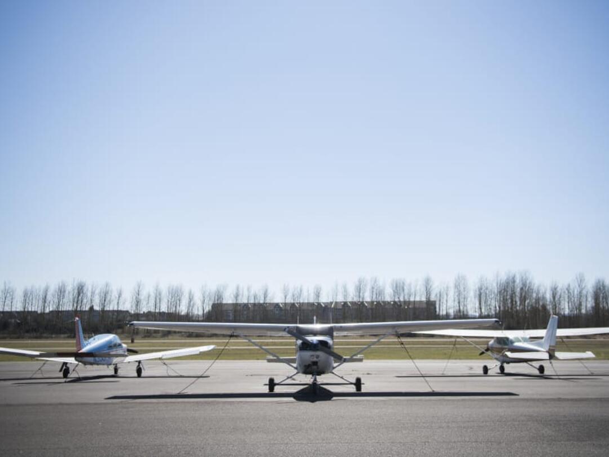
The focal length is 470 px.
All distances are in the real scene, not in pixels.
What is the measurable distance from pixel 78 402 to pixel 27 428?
4.48 metres

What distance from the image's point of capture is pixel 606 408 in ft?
39.8

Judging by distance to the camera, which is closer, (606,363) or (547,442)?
(547,442)

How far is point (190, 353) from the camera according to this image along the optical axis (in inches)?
903

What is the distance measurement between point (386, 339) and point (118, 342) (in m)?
56.2

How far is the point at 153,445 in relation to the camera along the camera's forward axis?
8203 mm

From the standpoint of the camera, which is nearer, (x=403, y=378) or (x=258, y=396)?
(x=258, y=396)

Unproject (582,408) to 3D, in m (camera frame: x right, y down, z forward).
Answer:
(7.30, 4.73, 12.24)

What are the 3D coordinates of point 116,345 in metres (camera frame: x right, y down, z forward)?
(-9.70, 6.09, 24.30)

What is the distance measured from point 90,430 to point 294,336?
27.2 ft

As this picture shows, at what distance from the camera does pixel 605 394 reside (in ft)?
50.4

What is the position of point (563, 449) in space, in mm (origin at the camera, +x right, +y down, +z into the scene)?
(4304, 3682, 7751)

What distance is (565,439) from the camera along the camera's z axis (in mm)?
8531

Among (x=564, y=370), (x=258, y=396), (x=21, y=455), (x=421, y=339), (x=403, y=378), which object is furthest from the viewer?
(x=421, y=339)

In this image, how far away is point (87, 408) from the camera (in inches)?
502

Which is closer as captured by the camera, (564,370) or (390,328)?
(390,328)

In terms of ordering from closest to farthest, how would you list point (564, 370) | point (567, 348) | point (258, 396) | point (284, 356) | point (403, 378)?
point (258, 396)
point (403, 378)
point (564, 370)
point (284, 356)
point (567, 348)

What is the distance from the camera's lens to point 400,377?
73.9 feet

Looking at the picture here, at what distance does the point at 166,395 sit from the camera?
16.2 meters

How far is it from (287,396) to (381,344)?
4914 cm

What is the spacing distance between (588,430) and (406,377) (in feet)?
44.3

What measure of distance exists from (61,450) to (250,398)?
7.57 m

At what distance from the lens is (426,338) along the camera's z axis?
2995 inches
